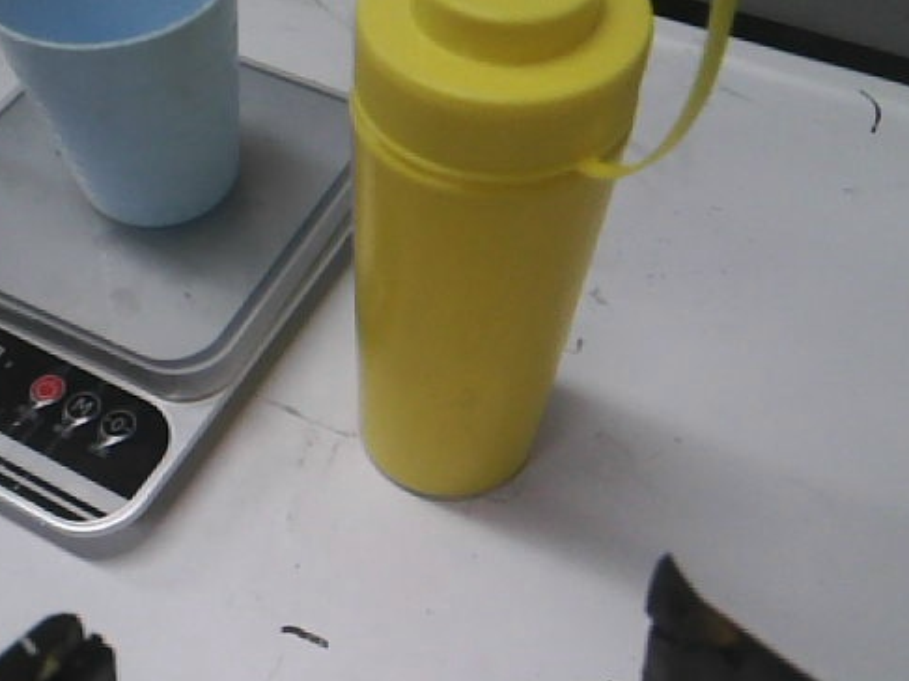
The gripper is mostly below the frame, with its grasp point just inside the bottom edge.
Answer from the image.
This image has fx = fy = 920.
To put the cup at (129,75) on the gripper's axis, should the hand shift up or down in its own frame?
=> Go up.
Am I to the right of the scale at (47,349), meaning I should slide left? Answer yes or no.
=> Yes
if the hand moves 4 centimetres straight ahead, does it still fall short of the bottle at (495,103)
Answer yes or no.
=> Yes
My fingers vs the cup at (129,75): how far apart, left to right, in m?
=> Around 0.067 metres to the left.
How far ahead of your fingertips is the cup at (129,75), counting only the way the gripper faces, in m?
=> Around 0.178 metres forward.
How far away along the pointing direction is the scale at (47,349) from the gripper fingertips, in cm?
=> Approx. 20.8 centimetres.
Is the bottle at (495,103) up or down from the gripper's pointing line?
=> It's up.
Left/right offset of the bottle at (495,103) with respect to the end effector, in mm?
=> About 23 millimetres to the right, I think.
